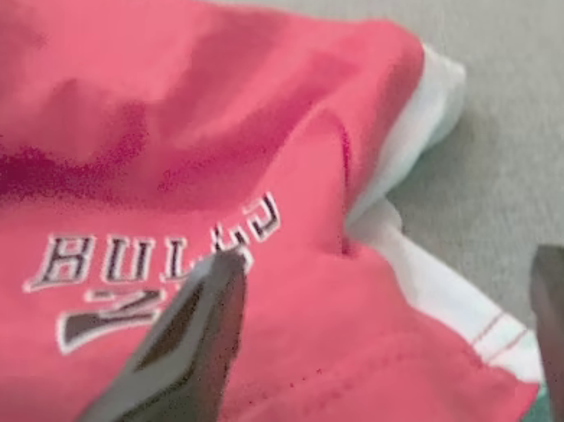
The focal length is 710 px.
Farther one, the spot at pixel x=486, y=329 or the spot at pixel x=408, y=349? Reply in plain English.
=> The farther one is the spot at pixel x=486, y=329.
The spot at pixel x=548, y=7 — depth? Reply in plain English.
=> Its depth is about 24.6 cm.
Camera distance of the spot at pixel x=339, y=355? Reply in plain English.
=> It's roughly 11.3 cm from the lens.
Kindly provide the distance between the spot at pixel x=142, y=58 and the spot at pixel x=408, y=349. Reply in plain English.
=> About 13.1 cm.
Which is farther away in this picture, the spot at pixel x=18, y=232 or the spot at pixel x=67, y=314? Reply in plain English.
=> That would be the spot at pixel x=18, y=232.
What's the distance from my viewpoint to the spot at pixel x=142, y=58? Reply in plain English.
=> It's 20.8 cm away.
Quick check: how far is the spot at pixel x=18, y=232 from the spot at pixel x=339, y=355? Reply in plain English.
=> I get 9.2 cm.
